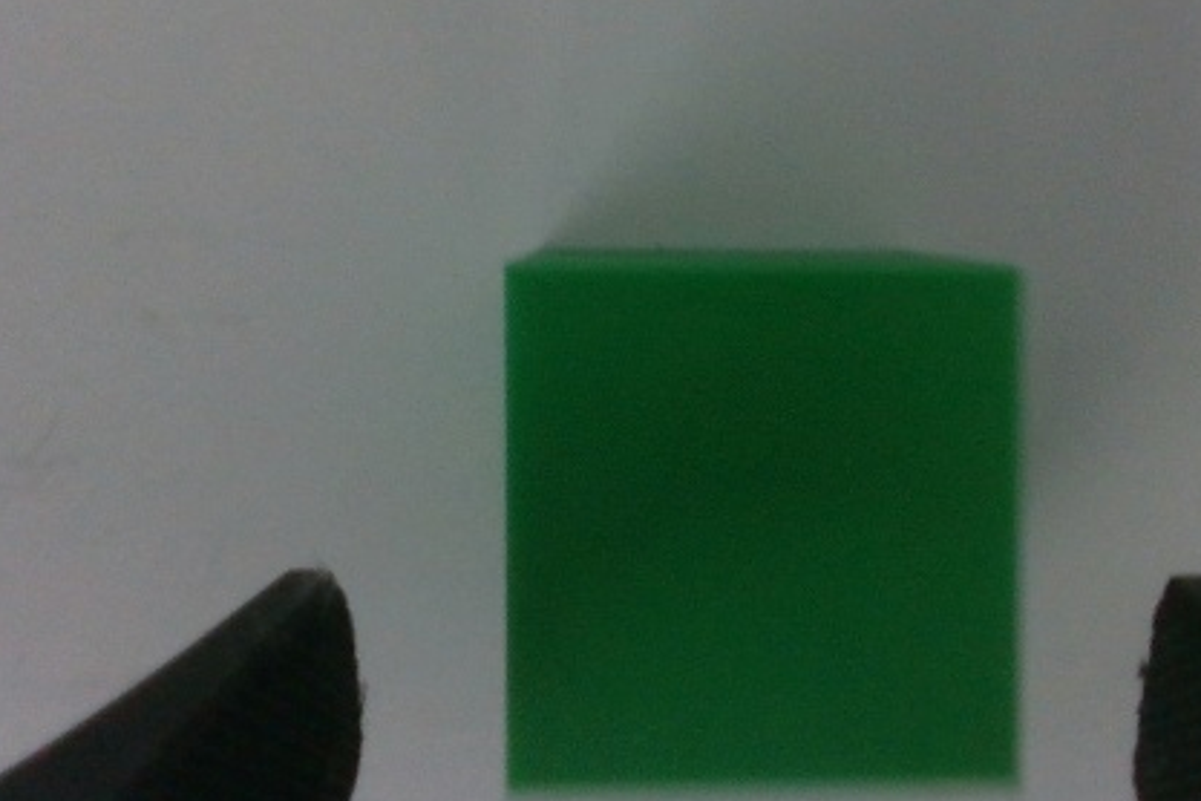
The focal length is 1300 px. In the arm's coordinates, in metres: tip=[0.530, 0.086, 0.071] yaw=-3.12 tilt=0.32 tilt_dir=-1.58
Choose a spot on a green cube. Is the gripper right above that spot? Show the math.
Green cube: pixel (764, 517)
Going straight down, the gripper lands at: (744, 615)
Offset right in the image ≈ 0.002 m
Offset up in the image ≈ 0.011 m
Image right, in the arm's axes = (cos(yaw), sin(yaw)) = (cos(-3.12), sin(-3.12)) = (-1.000, -0.022)
Image up, in the arm's axes = (-sin(yaw), cos(yaw)) = (0.022, -1.000)
Move = offset right × image right + offset up × image up = 0.002 × (-1.000, -0.022) + 0.011 × (0.022, -1.000) = (-0.002, -0.011) m
New position = tip + move = (0.530, 0.086) + (-0.002, -0.011) = (0.528, 0.075) m
Length of the move = √((-0.002)² + (-0.011)²) = 0.011 m
Lined up (within 0.02 m)? 0.011 < 0.02, so yes
